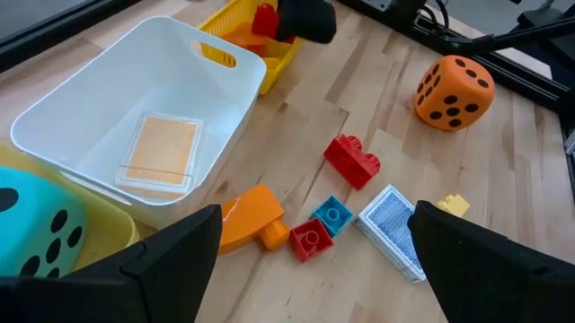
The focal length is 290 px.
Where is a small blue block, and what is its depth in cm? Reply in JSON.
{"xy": [332, 212], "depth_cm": 30.5}
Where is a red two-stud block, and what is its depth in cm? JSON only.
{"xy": [358, 165], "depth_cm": 33.4}
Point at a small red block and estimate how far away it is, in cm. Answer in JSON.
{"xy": [266, 18], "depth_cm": 41.3}
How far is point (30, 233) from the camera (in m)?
0.181
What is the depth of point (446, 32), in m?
0.580
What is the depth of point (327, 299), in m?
0.275
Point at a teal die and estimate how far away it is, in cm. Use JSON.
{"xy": [42, 212], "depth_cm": 19.0}
